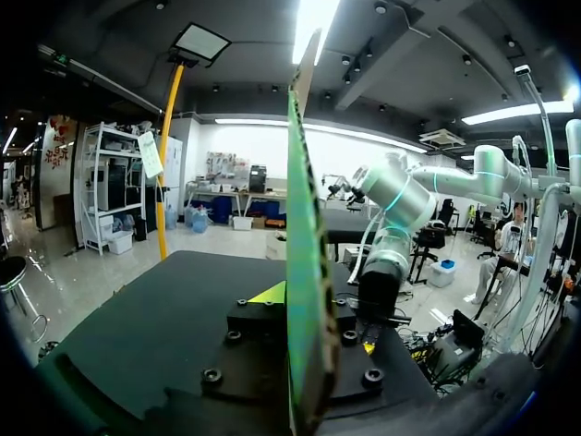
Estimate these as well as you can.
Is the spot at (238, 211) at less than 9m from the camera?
yep
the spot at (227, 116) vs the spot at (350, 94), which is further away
spot at (227, 116)
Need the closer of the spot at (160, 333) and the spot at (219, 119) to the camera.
spot at (160, 333)
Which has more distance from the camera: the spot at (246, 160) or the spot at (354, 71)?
spot at (246, 160)
